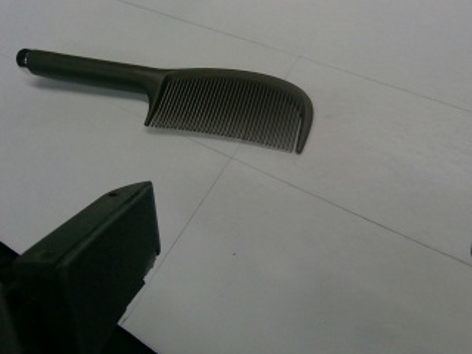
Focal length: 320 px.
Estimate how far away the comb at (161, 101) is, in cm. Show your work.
Actual size ≈ 4.1 cm
Edges: (157, 127), (168, 70)
Apparent size = √((168 − 157)² + (127 − 70)²) = 58 px
Depth = focal length × actual size / apparent size = 320 × 4.1 / 58 = 22.6 cm
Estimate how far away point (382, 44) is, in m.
0.229
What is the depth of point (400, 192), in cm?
18.1
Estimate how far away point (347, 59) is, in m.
0.227
